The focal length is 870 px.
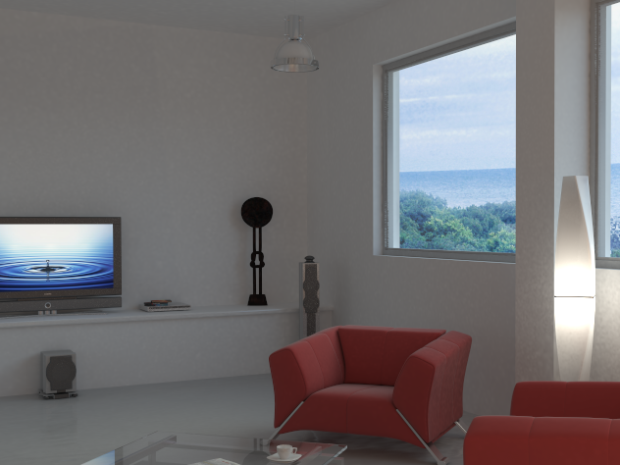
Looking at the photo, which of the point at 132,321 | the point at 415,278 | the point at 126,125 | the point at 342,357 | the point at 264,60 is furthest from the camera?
the point at 264,60

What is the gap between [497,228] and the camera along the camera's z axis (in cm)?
668

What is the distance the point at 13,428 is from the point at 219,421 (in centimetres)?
149

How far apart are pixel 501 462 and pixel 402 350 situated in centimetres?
262

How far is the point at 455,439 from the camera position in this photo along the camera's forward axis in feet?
19.6

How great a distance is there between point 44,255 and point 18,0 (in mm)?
2304

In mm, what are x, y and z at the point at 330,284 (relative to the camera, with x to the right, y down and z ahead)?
(212, 538, 9076)

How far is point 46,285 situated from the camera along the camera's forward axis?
8210 mm

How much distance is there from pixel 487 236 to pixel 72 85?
4.32 metres

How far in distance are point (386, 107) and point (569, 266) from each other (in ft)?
11.5

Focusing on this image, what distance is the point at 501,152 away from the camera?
6.63 m

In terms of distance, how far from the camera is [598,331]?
550 cm

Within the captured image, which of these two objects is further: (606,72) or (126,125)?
(126,125)

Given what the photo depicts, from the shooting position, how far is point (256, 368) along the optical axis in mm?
8699

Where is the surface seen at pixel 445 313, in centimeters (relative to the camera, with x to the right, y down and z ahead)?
(112, 67, 711)

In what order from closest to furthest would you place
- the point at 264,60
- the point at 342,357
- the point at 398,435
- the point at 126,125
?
the point at 398,435 → the point at 342,357 → the point at 126,125 → the point at 264,60

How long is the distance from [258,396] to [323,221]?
234 centimetres

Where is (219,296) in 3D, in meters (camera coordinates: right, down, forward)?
(-0.95, 0.67, 9.17)

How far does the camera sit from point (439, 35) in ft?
23.5

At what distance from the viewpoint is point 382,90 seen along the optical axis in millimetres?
8254

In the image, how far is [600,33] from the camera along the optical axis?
5.66 metres

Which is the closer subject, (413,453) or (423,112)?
(413,453)

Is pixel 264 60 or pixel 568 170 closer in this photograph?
pixel 568 170
